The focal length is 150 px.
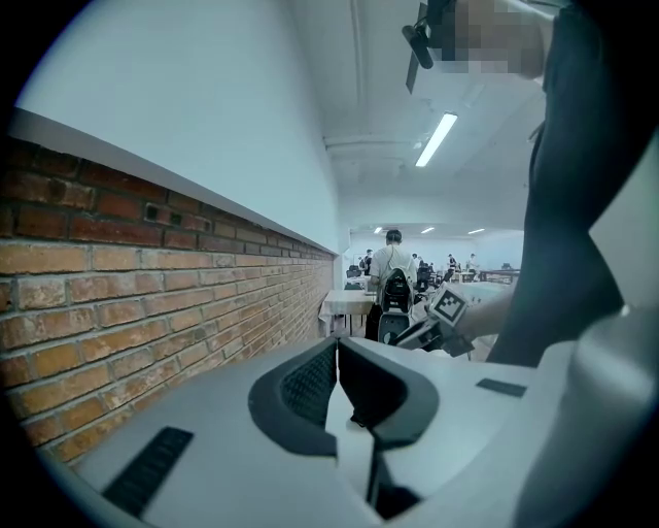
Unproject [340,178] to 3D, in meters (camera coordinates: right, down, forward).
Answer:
(0.188, -1.836, 3.152)

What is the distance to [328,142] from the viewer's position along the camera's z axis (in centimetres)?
176.1

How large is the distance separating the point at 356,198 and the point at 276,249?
2854mm

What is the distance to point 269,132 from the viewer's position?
21.01 inches

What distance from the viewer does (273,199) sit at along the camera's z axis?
2.054 feet

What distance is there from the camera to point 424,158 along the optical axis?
2023mm

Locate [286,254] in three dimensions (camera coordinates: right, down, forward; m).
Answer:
(-0.321, -0.063, 1.087)

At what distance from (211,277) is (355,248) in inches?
174.19

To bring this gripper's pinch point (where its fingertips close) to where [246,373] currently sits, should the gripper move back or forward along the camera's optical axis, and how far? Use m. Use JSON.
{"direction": "back", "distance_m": 0.049}

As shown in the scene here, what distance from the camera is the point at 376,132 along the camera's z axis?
1.92 m

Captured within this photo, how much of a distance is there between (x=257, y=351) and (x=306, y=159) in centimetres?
130.7

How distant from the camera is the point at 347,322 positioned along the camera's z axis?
297.0 cm

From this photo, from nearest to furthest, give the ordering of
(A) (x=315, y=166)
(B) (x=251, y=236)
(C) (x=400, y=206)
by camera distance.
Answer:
(B) (x=251, y=236) → (A) (x=315, y=166) → (C) (x=400, y=206)

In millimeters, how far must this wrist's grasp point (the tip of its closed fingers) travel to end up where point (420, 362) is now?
58

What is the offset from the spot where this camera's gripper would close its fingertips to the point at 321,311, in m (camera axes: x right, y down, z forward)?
(-0.136, 0.580, 1.848)

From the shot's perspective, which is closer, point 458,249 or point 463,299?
point 463,299

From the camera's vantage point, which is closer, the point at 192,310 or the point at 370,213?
the point at 192,310

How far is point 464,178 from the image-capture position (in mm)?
2859

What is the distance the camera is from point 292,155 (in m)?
0.81

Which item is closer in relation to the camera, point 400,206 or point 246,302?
point 246,302

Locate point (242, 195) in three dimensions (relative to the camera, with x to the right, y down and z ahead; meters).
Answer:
(-0.283, -0.215, 0.433)

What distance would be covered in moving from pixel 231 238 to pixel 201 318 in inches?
12.53

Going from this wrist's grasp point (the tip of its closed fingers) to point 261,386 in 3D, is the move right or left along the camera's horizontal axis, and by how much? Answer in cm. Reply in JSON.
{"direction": "left", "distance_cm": 3.8}

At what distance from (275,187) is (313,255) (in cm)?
119.8

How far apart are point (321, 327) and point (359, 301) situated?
68.2 cm

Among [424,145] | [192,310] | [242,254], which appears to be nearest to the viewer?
[192,310]

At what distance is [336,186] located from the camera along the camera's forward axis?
3.02m
